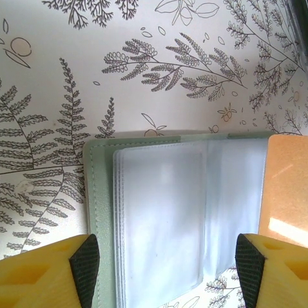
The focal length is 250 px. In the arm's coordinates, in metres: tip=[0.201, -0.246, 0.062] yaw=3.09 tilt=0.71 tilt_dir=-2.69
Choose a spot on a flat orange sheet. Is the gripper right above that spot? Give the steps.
Flat orange sheet: at (305, 188)
Going straight down, the gripper lands at: (111, 209)
Gap right in the picture: about 0.071 m
Gap up in the picture: about 0.013 m
Picture right, in the arm's axes = (cos(yaw), sin(yaw)) = (cos(3.09), sin(3.09)) = (-0.999, 0.052)
Picture up, in the arm's axes = (-sin(yaw), cos(yaw)) = (-0.052, -0.999)
Move = gap right * picture right + gap up * picture up = 0.071 * (-0.999, 0.052) + 0.013 * (-0.052, -0.999) = (-0.072, -0.009) m
Goal = tip + move = (0.201, -0.246) + (-0.072, -0.009) = (0.129, -0.255) m
Distance to move = sqrt((-0.072)^2 + (-0.009)^2) = 0.073 m
Lined up (within 0.02 m)? 0.073 >= 0.02, so no
